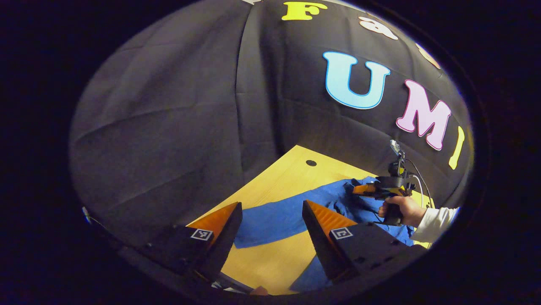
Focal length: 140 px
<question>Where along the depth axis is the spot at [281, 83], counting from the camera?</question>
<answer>25.7 in</answer>
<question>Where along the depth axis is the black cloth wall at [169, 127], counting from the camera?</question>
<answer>19.5 in</answer>
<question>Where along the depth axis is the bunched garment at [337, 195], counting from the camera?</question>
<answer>16.5 in</answer>
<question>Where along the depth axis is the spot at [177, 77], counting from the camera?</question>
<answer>16.3 in</answer>
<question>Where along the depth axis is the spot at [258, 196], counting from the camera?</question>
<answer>16.2 in</answer>
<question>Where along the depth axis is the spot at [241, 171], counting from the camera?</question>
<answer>38.5 in</answer>
